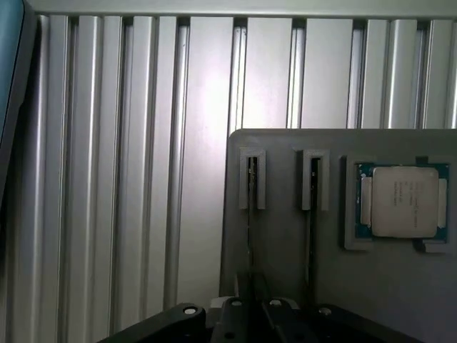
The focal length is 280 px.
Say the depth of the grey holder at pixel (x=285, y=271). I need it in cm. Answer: About 18.7 centimeters.
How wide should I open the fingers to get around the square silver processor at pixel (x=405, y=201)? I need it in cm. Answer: About 4.1 centimeters.
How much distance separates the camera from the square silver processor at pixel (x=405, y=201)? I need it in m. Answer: About 0.169 meters.
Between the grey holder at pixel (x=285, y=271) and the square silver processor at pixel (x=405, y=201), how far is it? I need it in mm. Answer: About 86 millimeters.
